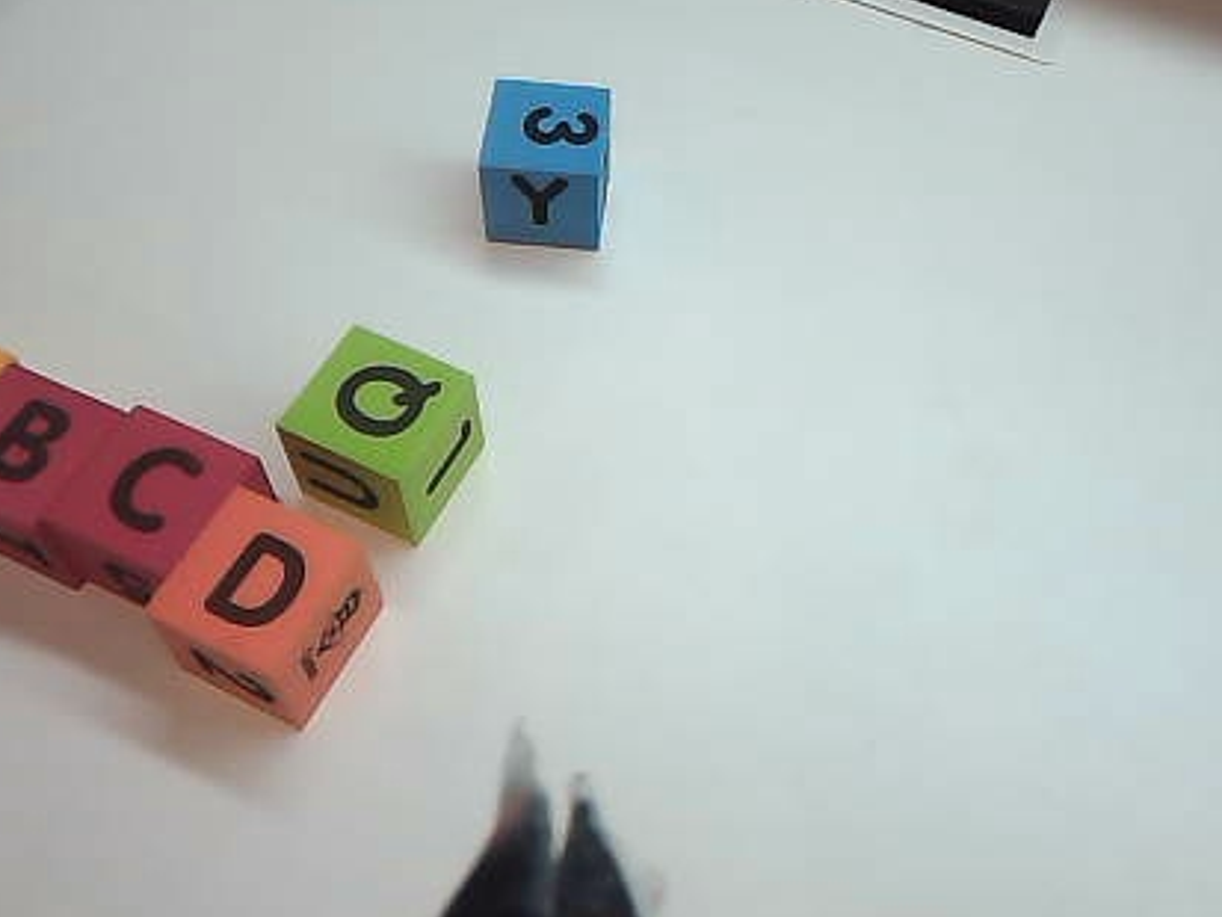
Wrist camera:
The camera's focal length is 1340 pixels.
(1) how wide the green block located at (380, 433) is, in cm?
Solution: 6.9 centimetres
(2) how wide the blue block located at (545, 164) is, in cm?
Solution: 5.3 centimetres
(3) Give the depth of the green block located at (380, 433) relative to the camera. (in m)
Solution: 0.473 metres
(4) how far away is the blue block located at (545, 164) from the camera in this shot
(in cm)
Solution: 55.1 centimetres
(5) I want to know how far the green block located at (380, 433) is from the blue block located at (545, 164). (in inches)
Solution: 5.5 inches
